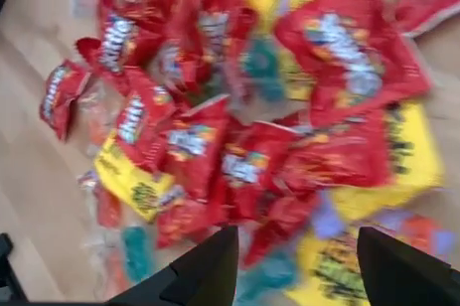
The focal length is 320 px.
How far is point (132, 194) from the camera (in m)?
0.261
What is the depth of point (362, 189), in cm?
17.4
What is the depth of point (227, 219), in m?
0.205
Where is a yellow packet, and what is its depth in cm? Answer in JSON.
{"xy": [132, 184], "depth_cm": 26.0}
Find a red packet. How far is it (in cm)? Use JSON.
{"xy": [66, 82], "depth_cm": 32.7}
